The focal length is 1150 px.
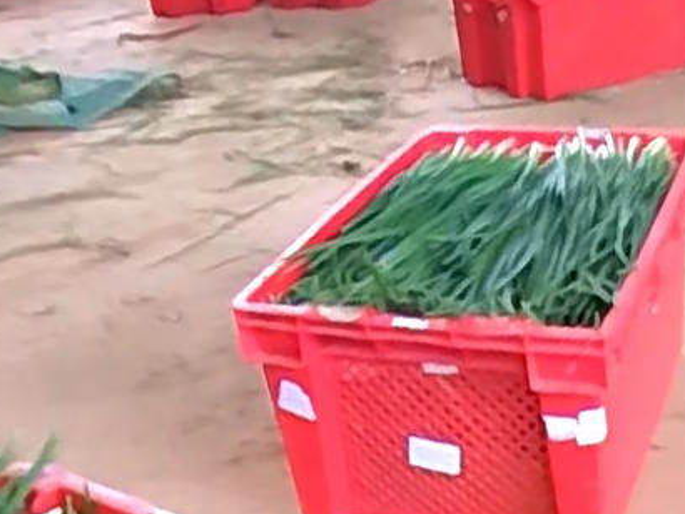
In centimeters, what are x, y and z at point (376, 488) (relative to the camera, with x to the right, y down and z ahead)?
(4.1, 28.0, 138.0)

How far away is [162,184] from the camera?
2824 millimetres

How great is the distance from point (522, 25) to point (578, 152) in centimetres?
141.1

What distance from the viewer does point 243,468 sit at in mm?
1563

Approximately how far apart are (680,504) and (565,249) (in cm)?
35.4

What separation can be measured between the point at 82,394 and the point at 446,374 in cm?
81.6

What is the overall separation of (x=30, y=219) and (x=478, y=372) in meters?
1.860

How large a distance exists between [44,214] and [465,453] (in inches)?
70.24

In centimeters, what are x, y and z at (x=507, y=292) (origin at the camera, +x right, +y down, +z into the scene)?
(17.8, 3.9, 123.3)

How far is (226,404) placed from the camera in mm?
1707

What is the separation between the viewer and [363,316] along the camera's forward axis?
47.18 inches

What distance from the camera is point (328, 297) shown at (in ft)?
4.013

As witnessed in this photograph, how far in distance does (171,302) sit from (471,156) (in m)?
0.830

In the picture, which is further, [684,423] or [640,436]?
[684,423]

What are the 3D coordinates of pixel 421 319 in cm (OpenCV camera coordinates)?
(8.2, 6.5, 118.1)

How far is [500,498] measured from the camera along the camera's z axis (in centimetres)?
131.0

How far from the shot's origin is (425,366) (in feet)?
4.040

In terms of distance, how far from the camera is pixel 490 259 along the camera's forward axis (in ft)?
4.316

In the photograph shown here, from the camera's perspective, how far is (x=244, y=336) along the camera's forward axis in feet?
4.203
